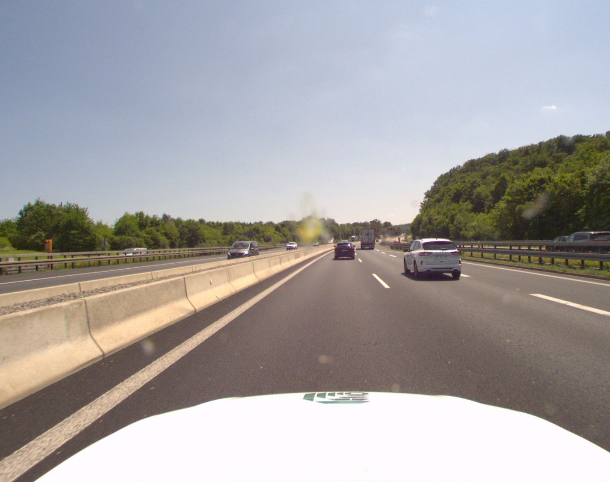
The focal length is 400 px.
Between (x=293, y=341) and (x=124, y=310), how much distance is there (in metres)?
2.71

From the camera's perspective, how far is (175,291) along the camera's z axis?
8.59 meters

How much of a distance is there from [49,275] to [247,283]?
585 inches

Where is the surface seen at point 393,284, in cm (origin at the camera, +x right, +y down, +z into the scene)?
(316, 153, 1402)

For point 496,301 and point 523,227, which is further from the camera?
point 523,227

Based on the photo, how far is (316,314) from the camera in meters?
8.53

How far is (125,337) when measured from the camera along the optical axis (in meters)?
6.26

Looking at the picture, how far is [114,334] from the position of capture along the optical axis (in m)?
6.09

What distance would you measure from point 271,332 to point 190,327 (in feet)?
5.57

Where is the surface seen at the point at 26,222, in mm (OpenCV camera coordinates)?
(-50647, -3382, 76991)

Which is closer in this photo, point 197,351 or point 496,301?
point 197,351

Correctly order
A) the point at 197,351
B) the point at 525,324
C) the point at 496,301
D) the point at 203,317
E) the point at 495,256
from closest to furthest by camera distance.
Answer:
the point at 197,351 < the point at 525,324 < the point at 203,317 < the point at 496,301 < the point at 495,256

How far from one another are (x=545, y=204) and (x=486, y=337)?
75318 millimetres

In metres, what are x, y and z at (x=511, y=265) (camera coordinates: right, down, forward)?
(12.50, 1.48, 23.37)

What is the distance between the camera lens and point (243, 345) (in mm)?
6057

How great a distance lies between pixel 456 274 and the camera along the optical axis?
1459cm

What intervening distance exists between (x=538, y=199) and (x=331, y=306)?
74469 mm

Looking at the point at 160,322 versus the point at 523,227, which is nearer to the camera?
the point at 160,322

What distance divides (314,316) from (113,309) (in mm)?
3710

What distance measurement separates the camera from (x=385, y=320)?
7.74 meters

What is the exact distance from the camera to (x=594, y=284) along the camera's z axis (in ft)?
42.1

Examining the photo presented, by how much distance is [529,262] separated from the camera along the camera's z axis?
71.4ft

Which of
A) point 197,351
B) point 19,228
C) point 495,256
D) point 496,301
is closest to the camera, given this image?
point 197,351
